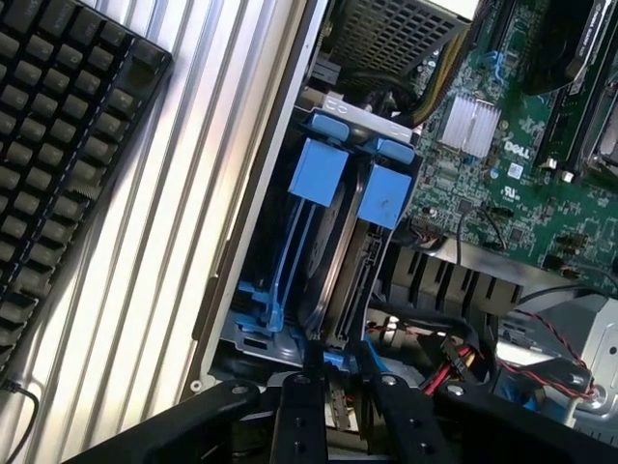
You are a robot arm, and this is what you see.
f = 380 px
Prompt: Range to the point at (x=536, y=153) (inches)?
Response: 13.4

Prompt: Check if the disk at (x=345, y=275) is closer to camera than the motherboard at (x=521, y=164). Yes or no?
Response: yes

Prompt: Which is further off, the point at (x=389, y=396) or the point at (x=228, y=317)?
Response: point at (x=228, y=317)

